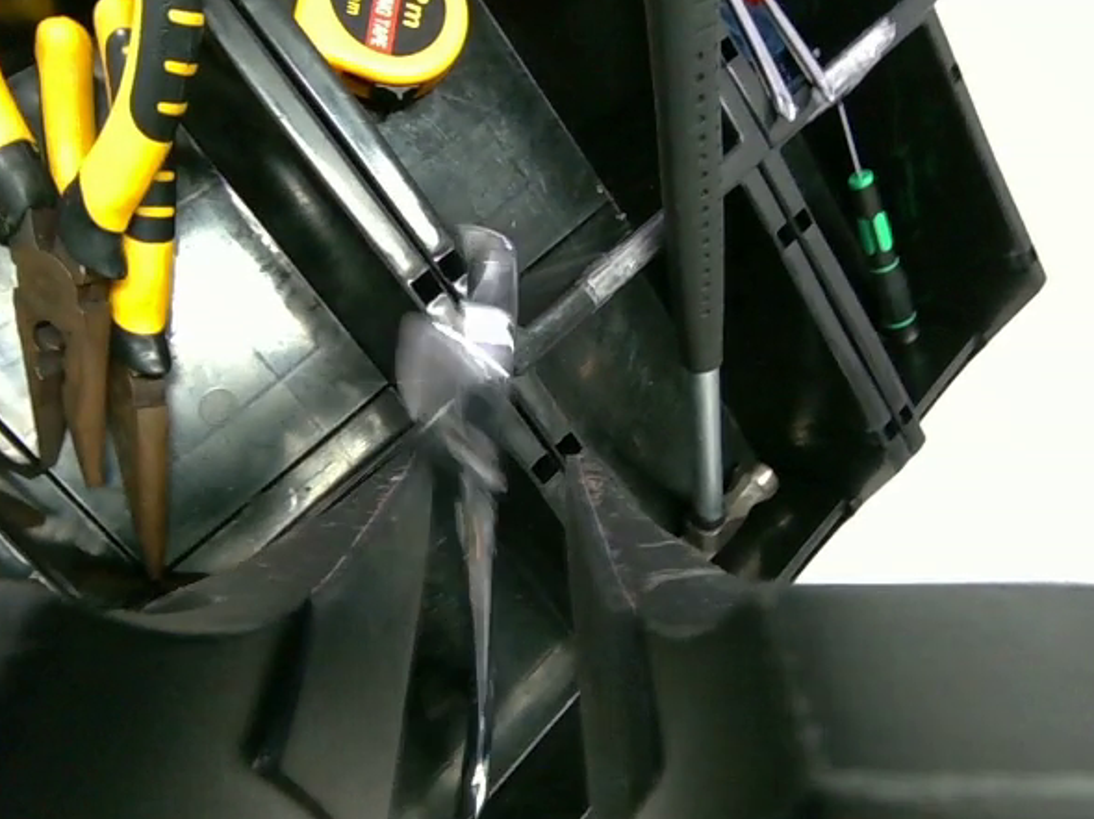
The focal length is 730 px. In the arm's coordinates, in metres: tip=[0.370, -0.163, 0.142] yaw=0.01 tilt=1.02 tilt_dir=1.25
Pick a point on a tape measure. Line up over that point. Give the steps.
Tape measure: at (381, 2)
Spot straight below the gripper: (346, 453)
Offset right in the image ≈ 0.001 m
Offset up in the image ≈ 0.150 m
Image right, in the arm's axes = (cos(yaw), sin(yaw)) = (cos(0.01), sin(0.01)) = (1.000, 0.010)
Image up, in the arm's axes = (-sin(yaw), cos(yaw)) = (-0.010, 1.000)
Move = offset right · image right + offset up · image up = 0.001 · (1.000, 0.010) + 0.150 · (-0.010, 1.000) = (-0.001, 0.150) m
Goal = tip + move = (0.370, -0.163) + (-0.001, 0.150) = (0.369, -0.013) m
Length of the move = √((-0.001)² + 0.150²) = 0.150 m
Already lined up (within 0.02 m)? 0.150 ≥ 0.02, so no
